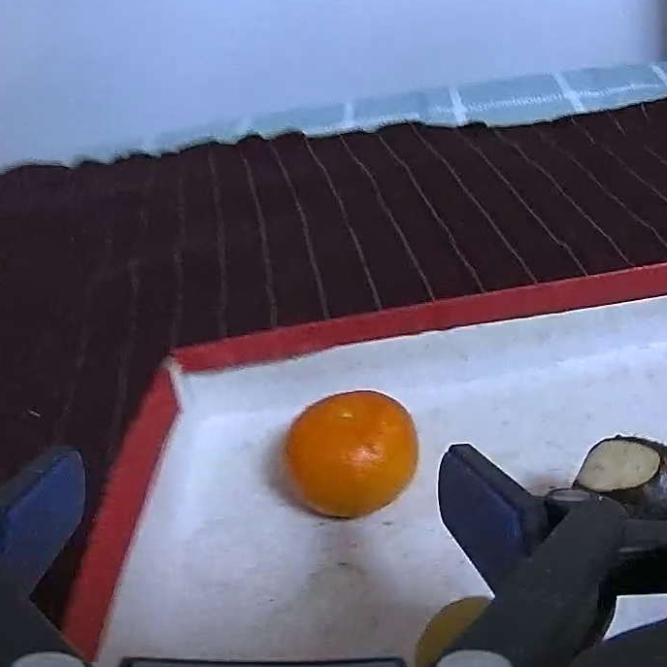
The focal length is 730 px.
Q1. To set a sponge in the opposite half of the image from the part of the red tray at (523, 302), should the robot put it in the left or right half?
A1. Left

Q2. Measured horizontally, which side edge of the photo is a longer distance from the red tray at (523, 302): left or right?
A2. Left

